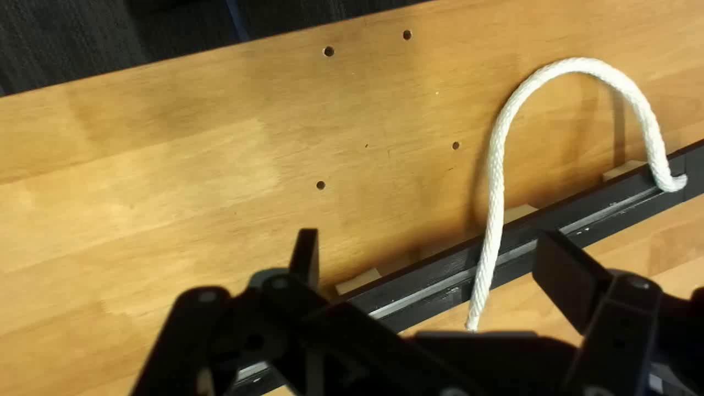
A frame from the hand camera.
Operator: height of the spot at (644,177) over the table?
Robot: 2.1 inches
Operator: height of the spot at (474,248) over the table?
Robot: 2.2 inches
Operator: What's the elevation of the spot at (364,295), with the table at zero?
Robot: 2.2 inches
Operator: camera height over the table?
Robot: 15.9 inches
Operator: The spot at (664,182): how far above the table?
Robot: 2.6 inches
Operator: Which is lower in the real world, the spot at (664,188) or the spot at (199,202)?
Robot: the spot at (199,202)
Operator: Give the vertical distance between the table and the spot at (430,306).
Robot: 2.2 inches
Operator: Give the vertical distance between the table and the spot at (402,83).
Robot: 0.0 inches
